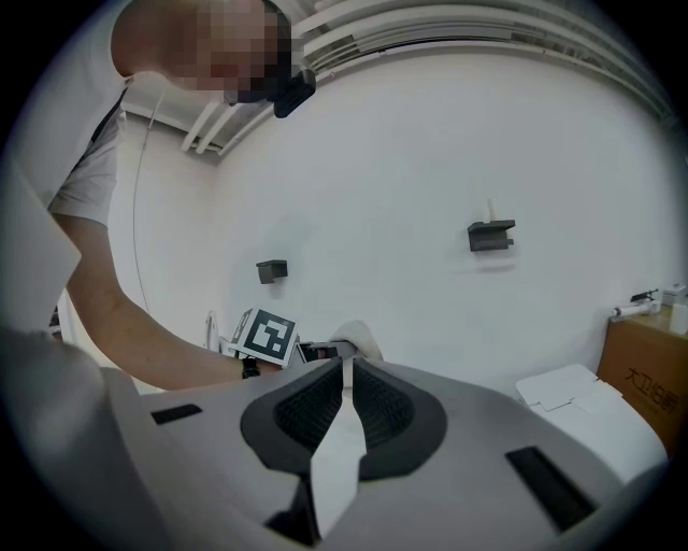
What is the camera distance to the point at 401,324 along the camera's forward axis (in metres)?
0.728

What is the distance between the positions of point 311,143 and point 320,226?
0.646 metres

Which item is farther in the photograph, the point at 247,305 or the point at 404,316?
the point at 247,305

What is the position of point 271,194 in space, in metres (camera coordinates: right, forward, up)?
(-0.566, 1.085, 0.625)

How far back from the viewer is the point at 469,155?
1.826 ft

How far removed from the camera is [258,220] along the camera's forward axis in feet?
3.763

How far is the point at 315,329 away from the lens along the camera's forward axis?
942mm

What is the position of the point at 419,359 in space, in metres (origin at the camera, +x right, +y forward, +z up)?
(0.352, 0.689, -0.399)

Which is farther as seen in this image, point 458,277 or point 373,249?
point 373,249

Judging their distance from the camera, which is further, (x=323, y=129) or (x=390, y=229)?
(x=323, y=129)

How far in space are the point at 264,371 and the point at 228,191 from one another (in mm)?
1976

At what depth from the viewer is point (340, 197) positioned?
0.848 m

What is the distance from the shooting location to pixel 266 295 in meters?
1.126

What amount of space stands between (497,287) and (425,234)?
1.305 feet

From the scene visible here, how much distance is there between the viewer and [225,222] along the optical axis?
1.397 metres

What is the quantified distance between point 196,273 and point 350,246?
1.787m

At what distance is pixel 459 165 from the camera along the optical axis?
0.584 meters

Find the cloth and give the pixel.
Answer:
(362, 337)
